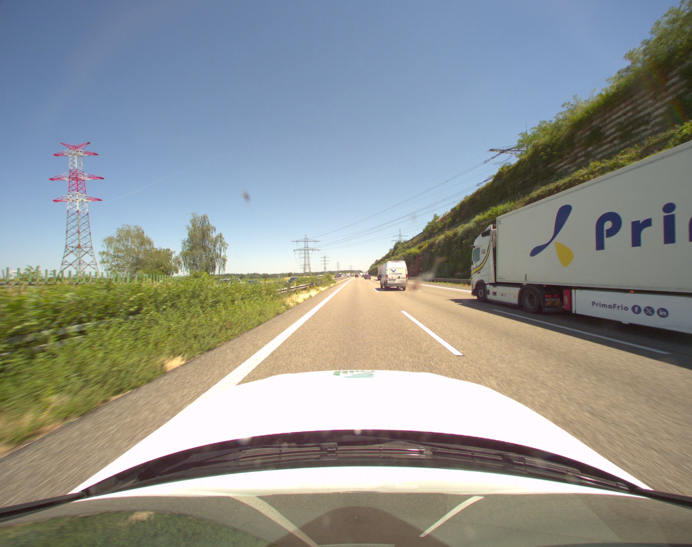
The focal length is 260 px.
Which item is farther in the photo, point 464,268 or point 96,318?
point 464,268

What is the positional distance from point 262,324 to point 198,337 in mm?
2454

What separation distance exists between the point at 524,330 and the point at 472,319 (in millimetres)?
1776

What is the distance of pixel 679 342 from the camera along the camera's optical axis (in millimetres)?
5350

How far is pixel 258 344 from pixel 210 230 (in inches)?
2164

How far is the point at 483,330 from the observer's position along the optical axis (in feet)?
22.3

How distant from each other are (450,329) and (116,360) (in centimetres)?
678

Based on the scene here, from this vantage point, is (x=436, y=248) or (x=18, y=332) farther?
(x=436, y=248)

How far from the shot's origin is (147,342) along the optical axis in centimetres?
439

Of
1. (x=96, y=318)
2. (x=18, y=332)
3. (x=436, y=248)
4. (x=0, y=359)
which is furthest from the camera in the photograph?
(x=436, y=248)

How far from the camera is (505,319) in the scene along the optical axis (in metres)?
8.24

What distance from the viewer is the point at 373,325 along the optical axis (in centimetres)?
759

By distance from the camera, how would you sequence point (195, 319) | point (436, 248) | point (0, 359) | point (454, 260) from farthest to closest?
1. point (436, 248)
2. point (454, 260)
3. point (195, 319)
4. point (0, 359)

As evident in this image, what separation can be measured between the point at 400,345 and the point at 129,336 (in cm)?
499

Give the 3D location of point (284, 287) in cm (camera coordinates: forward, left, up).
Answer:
(1614, 414, -96)

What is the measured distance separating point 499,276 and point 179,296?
12.3 metres

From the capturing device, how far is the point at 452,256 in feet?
145

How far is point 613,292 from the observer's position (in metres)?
6.59

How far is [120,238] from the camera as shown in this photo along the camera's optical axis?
41.6m

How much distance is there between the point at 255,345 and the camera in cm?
561

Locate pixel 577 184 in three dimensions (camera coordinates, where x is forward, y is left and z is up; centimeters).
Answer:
(757, -662, 251)

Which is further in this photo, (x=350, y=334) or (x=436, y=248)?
(x=436, y=248)

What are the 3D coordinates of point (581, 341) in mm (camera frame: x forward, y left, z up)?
(5474, -4877, -1446)
